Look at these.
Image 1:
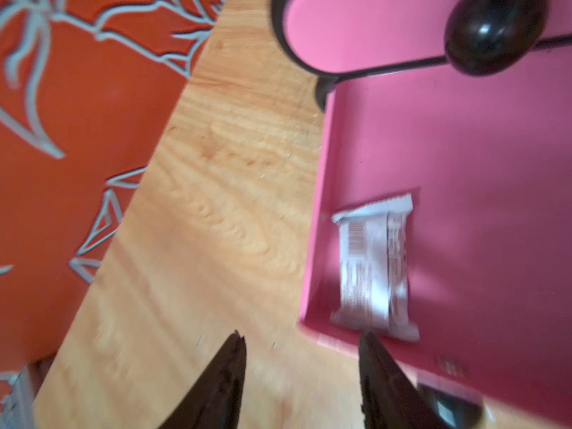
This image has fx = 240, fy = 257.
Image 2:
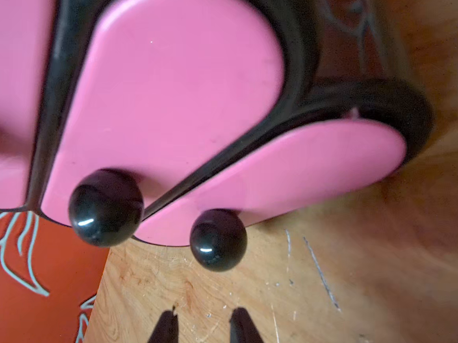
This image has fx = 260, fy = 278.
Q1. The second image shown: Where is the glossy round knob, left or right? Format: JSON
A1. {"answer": "left"}

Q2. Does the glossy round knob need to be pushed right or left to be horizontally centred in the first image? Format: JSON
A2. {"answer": "left"}

